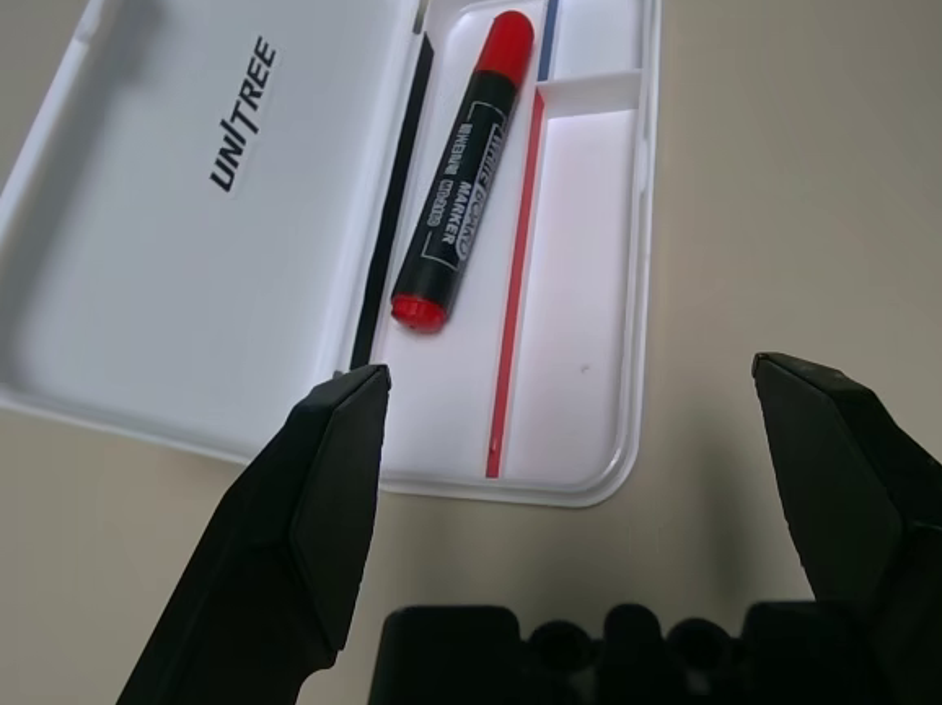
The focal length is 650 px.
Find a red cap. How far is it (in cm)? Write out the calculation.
Pixel: (509, 43)
Endpoints: (488, 37), (531, 54)
Size in the image = sqrt((531 - 488)^2 + (54 - 37)^2) = 46 px
Actual size: about 1.6 cm
Distance from the camera = focal length * actual size / size in the image = 650 * 1.6 / 46 = 22.6 cm
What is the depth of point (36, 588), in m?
0.204
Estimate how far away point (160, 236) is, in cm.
16.5
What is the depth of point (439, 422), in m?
0.189
